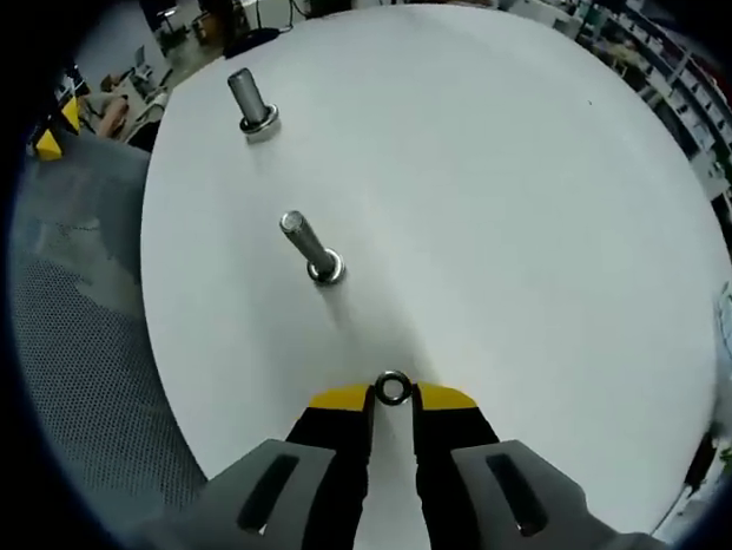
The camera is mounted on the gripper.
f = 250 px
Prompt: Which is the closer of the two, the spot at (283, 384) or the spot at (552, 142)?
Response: the spot at (283, 384)

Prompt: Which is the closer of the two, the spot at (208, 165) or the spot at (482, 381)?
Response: the spot at (482, 381)

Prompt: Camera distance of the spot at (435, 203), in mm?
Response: 154 mm

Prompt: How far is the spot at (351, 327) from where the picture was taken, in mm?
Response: 136 mm

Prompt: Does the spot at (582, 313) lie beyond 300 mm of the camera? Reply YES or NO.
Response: NO

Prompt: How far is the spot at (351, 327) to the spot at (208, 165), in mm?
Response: 198 mm

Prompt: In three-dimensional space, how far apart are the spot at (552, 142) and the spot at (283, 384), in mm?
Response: 306 mm

